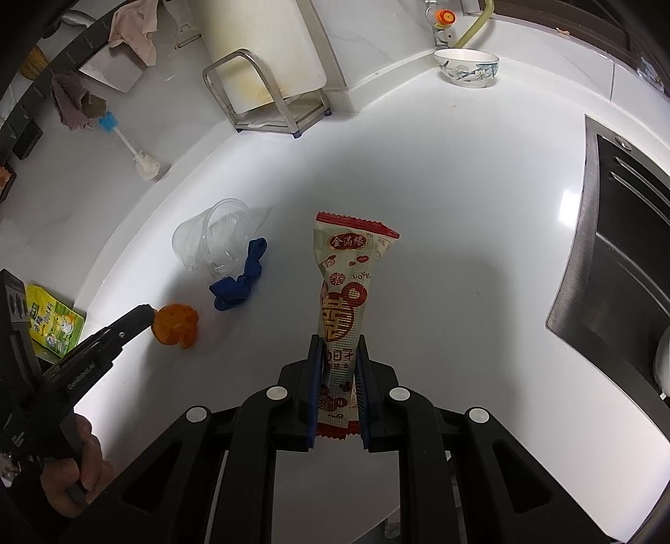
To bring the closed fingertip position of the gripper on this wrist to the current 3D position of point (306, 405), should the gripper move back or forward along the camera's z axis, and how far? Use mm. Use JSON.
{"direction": "back", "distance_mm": 55}

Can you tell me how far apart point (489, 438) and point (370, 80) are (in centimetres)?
43.6

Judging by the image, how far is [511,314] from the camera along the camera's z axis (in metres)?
0.143

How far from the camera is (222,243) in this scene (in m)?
0.259

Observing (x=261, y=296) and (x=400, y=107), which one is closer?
(x=261, y=296)

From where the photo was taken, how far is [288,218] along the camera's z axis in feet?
0.820

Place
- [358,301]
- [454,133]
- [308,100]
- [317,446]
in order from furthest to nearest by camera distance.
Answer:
[308,100], [454,133], [317,446], [358,301]

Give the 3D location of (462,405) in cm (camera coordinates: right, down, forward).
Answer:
(7.6, 7.2, 13.0)

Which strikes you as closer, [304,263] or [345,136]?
[304,263]

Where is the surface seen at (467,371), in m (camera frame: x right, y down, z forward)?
(0.081, 0.053, 0.138)

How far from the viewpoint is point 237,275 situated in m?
0.235

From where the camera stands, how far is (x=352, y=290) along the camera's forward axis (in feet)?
0.364

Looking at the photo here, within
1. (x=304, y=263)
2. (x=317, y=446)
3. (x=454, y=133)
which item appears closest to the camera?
(x=317, y=446)

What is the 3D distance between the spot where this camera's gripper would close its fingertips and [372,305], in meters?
0.060

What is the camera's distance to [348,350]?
0.105m

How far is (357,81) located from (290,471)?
1.537ft

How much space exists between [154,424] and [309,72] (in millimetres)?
420

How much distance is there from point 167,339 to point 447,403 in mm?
216

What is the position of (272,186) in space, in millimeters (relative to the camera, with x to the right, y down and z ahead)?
(-76, -120, 288)

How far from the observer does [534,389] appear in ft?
0.380

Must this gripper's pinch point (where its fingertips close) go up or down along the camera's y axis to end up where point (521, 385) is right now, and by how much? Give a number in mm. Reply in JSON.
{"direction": "down", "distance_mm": 26}

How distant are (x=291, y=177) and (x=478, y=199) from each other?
207mm

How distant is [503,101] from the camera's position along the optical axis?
0.253 meters

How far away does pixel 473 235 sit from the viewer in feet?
0.585

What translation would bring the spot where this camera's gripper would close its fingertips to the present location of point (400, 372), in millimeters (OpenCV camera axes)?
(40, 18, 23)

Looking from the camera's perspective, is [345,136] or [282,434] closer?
[282,434]

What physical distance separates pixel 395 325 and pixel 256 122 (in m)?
0.425
